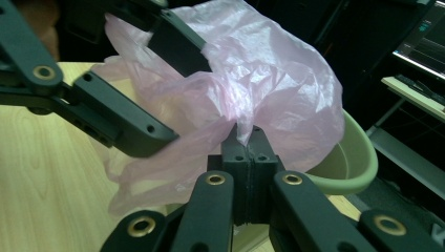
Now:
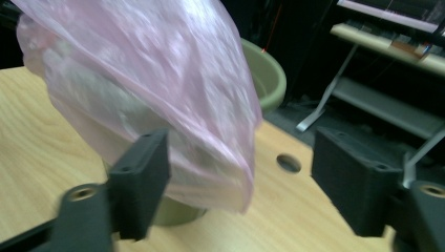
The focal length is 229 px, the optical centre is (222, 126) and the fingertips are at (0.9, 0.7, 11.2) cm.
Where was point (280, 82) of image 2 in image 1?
[371, 164]
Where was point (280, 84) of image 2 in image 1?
[371, 167]
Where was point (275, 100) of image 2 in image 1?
[362, 184]
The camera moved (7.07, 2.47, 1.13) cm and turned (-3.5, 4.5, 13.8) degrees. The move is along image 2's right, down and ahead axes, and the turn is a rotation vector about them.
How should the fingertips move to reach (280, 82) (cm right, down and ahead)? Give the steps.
In image 1: (371, 164)
Lens distortion: small
Without the rotation = (371, 164) rotated by (3.5, -4.5, -13.8) degrees = (349, 116)
Parallax in x = 349 - 280 = 69 px
Pixels from centre = 349 - 222 = 127 px
Depth = (focal length · move right - pixels from centre · move ahead) / parallax = (229 · 7.07 - 127 · 1.13) / 69 = (1619.03 - 143.51) / 69 = 1475.52 / 69 = 21.4 cm
Right of the camera = (x - centre x) · depth / focal length = (280 - 222) · 21.4 / 229 = 5.4 cm
Down from the camera = (y - centre y) · depth / focal length = (82 - 126) · 21.4 / 229 = -4.1 cm
From the fingertips = (right, down, depth) - fingertips = (5.4, -4.1, 21.4) - (0.9, 0.7, 11.2) = (4.5, -4.8, 10.2) cm
Would closing now pinch that exact spot? no
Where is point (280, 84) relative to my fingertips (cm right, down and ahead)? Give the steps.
In image 1: (371, 167)
Lens distortion: small
Without the rotation = (371, 167) rotated by (3.5, -4.5, -13.8) degrees = (350, 119)
Parallax in x = 350 - 280 = 70 px
Pixels from centre = 350 - 222 = 128 px
Depth = (focal length · move right - pixels from centre · move ahead) / parallax = (229 · 7.07 - 128 · 1.13) / 70 = (1619.03 - 144.64) / 70 = 1474.39 / 70 = 21.1 cm
Right of the camera = (x - centre x) · depth / focal length = (280 - 222) · 21.1 / 229 = 5.3 cm
Down from the camera = (y - centre y) · depth / focal length = (84 - 126) · 21.1 / 229 = -3.9 cm
From the fingertips = (right, down, depth) - fingertips = (5.3, -3.9, 21.1) - (0.9, 0.7, 11.2) = (4.4, -4.6, 9.9) cm
Would closing now pinch that exact spot? no
